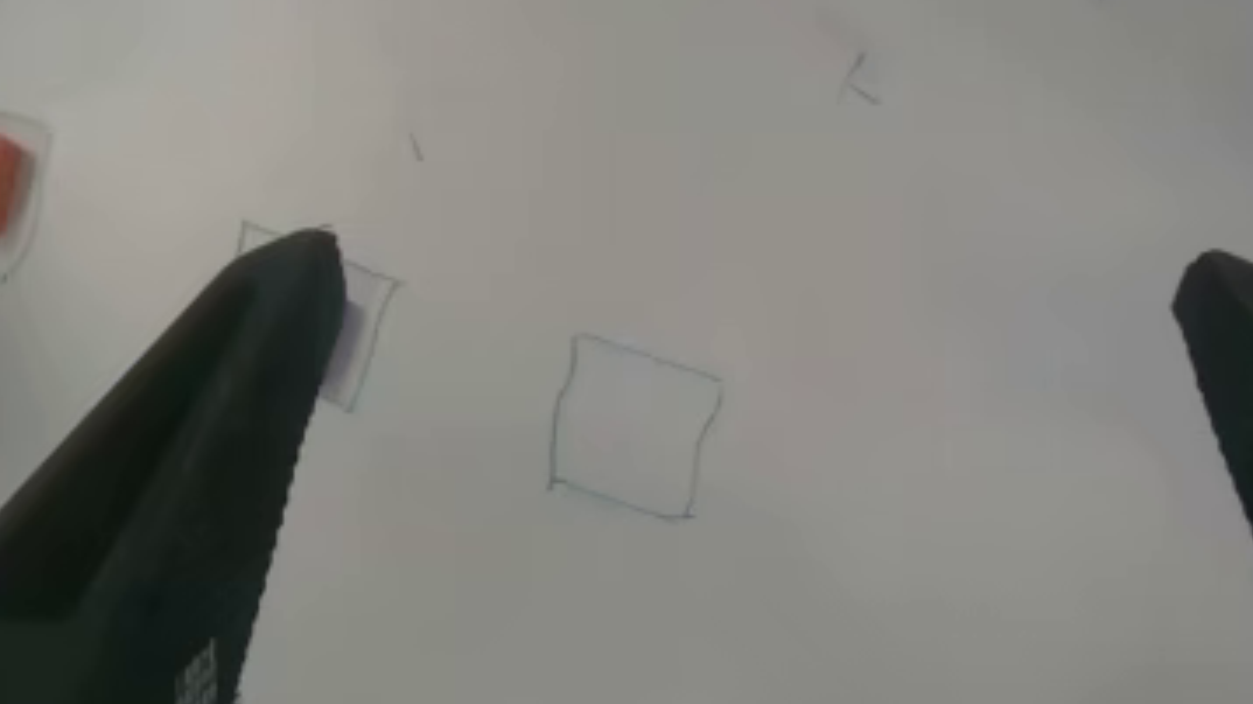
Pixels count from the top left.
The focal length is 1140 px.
[request] Where would the square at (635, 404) be in the camera's coordinate system (x right, y down, z forward)? Give x, y, z in mm.
[reply] (-11, 24, 365)
